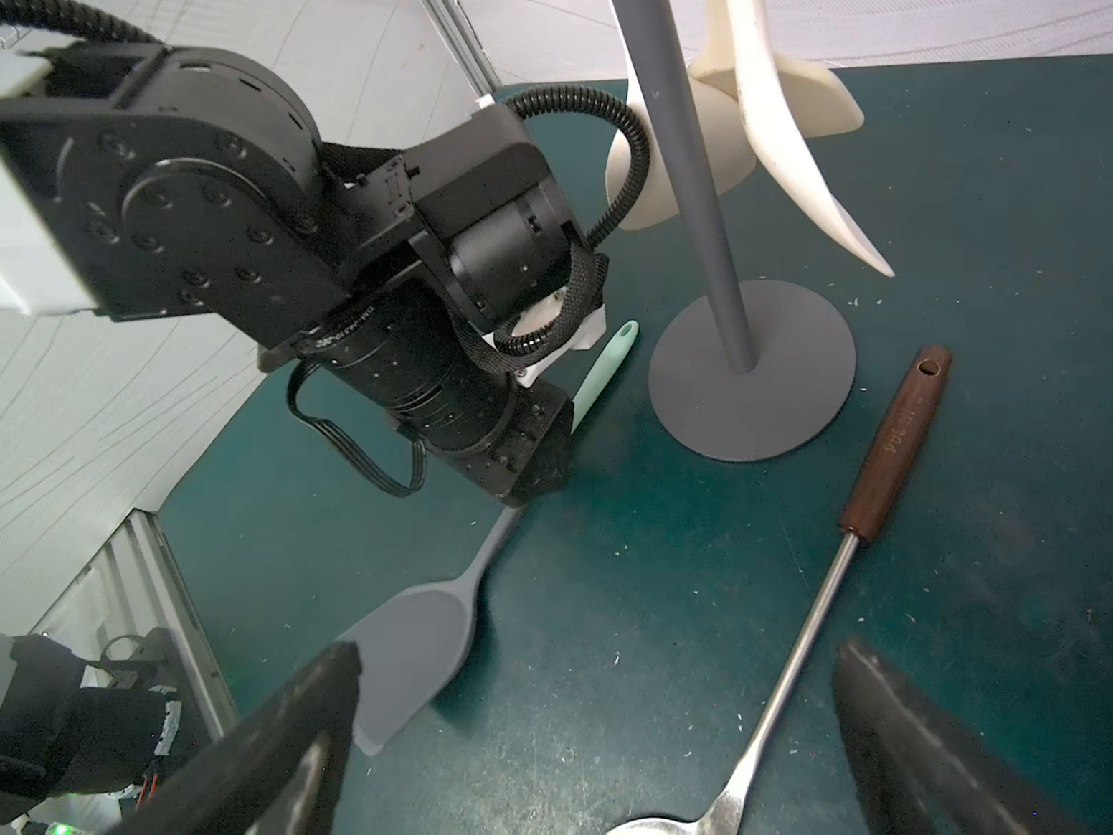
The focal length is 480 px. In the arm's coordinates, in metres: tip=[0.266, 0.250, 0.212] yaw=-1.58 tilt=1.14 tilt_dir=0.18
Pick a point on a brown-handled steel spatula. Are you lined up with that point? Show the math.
Brown-handled steel spatula: at (909, 414)
Spot straight below the gripper: (747, 736)
Offset right in the image ~ 0.118 m
Offset up in the image ~ 0.137 m
Image right, in the arm's axes = (cos(yaw), sin(yaw)) = (cos(-1.58), sin(-1.58)) = (-0.009, -1.000)
Image up, in the arm's axes = (-sin(yaw), cos(yaw)) = (1.000, -0.009)
Move = offset right * image right + offset up * image up = 0.118 * (-0.009, -1.000) + 0.137 * (1.000, -0.009) = (0.136, -0.119) m
New position = tip + move = (0.266, 0.250) + (0.136, -0.119) = (0.402, 0.131) m
Length of the move = sqrt(0.136**2 + (-0.119)**2) = 0.181 m
Lined up (within 0.02 m)? 0.181 >= 0.02, so no
